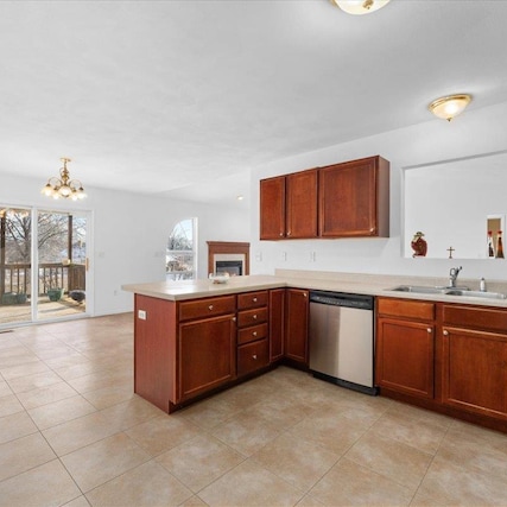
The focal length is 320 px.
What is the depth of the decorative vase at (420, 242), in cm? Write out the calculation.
Endpoints: (419, 231), (419, 256)
Actual size ≈ 24.8 cm
Size in pixels = 256 - 231 = 25 px
Depth = focal length × actual size / size in pixels = 320 × 24.8 / 25 = 317.4 cm
